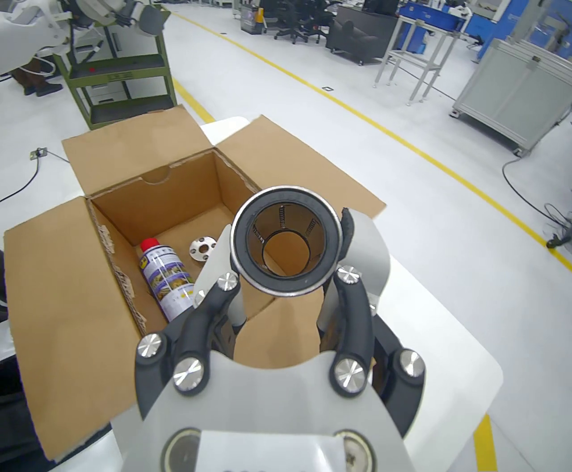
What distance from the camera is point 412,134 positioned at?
1964 mm

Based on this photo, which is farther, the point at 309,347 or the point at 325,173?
the point at 325,173

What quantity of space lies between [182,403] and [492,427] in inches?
53.31

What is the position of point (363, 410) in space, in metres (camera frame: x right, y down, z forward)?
(0.022, 0.045, 0.051)

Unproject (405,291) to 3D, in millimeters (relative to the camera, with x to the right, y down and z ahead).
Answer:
(266, 129, 435)

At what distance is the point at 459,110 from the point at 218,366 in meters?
3.337

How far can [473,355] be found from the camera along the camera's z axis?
14.50 inches

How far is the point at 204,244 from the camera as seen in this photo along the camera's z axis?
42.7 cm

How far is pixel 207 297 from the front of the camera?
0.280 ft

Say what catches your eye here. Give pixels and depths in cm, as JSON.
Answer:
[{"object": "open box", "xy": [178, 195], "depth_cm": 42.2}, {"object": "spray can", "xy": [167, 276], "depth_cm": 34.7}, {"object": "metal disc", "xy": [202, 249], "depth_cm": 42.9}, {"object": "metal tube", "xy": [287, 287], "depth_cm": 9.3}]

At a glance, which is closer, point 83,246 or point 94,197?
point 83,246

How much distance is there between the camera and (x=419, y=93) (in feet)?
8.373

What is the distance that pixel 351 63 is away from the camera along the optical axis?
2994mm

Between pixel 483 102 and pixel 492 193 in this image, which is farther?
pixel 483 102

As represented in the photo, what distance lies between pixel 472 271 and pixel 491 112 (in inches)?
79.08

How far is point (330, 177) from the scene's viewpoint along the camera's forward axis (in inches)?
13.45

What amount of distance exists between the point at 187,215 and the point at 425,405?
56.5cm

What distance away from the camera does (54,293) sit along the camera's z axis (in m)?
0.231
